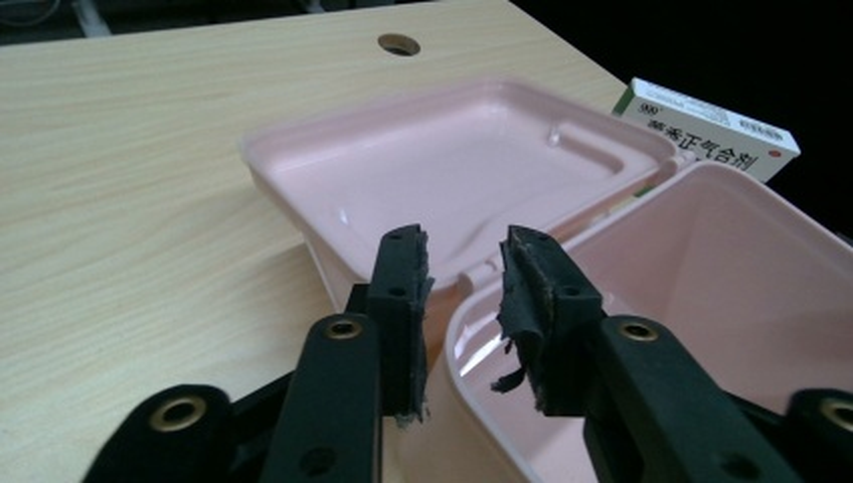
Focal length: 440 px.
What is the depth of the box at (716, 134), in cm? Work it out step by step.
Real size: about 14.4 cm
Edges: (622, 99), (787, 161)
Apparent size = sqrt((787 - 622)^2 + (161 - 99)^2) = 176 px
Distance = focal length * real size / apparent size = 440 * 14.4 / 176 = 36.0 cm
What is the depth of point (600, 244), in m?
0.198
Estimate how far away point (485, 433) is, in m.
0.125
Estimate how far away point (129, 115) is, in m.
0.338
